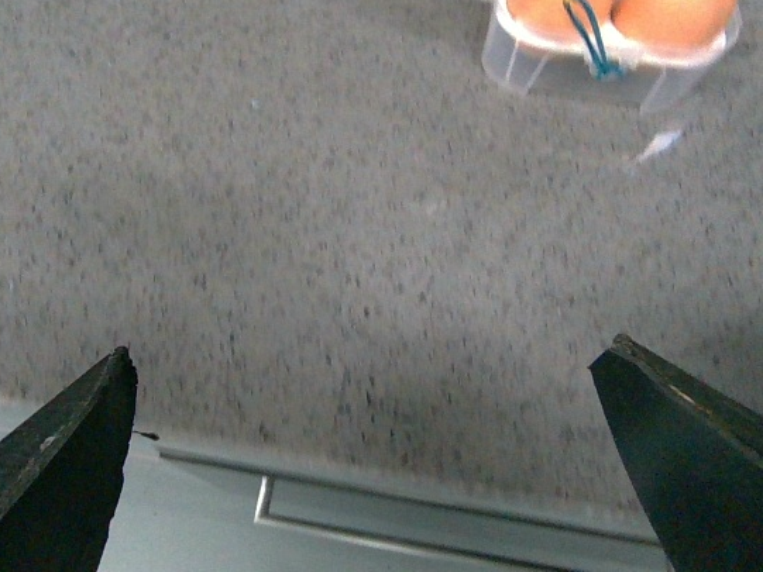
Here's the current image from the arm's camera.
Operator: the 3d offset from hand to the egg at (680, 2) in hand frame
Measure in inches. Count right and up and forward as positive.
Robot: +5.4, +1.6, +6.3
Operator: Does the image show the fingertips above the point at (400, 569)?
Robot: yes
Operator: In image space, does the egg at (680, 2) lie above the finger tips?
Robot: yes
